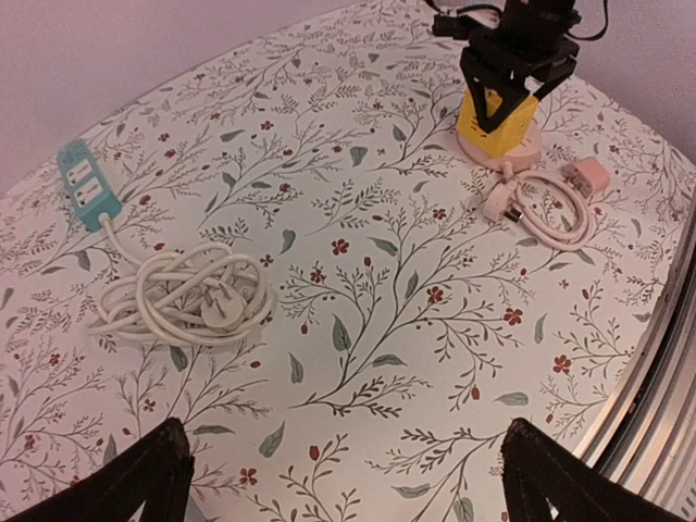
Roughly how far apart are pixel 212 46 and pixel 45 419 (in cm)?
57.5

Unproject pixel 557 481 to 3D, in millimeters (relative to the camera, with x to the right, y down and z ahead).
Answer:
(48, 51, 63)

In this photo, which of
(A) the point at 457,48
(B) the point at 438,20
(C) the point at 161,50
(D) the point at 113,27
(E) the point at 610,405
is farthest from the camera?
(A) the point at 457,48

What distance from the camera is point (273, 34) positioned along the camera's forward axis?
572 mm

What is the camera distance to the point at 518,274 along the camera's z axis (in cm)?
32.0

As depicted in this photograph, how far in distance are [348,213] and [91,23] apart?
444 mm

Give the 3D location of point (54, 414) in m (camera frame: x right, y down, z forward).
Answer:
(-0.273, 0.151, 0.253)

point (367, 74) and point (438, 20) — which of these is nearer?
point (438, 20)

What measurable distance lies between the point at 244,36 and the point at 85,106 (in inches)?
11.35

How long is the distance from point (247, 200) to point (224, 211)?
26 millimetres

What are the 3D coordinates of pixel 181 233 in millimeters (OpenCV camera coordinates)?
(-167, -22, 353)

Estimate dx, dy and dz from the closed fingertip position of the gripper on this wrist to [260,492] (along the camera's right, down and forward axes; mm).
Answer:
(-63, 123, 140)

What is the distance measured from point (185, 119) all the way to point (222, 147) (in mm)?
97

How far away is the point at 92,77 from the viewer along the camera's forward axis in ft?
1.352

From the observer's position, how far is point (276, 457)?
0.809 feet

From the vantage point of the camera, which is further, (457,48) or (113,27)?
(457,48)

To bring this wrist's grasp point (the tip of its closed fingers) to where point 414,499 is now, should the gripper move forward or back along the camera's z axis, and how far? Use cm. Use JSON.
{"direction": "forward", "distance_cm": 13.5}

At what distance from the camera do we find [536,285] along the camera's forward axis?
31.4cm

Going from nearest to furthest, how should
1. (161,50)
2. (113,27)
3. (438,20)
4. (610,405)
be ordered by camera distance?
(610,405) → (438,20) → (113,27) → (161,50)

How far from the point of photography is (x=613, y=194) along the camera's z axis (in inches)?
14.62

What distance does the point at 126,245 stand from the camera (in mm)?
348

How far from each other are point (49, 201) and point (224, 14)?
39.1cm

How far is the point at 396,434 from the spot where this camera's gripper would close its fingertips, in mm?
185

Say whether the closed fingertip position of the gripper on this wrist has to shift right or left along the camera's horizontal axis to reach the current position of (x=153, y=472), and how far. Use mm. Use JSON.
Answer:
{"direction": "left", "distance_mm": 47}

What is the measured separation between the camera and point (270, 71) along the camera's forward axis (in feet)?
1.642

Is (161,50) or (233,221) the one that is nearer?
(233,221)

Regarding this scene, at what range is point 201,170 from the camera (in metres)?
0.397
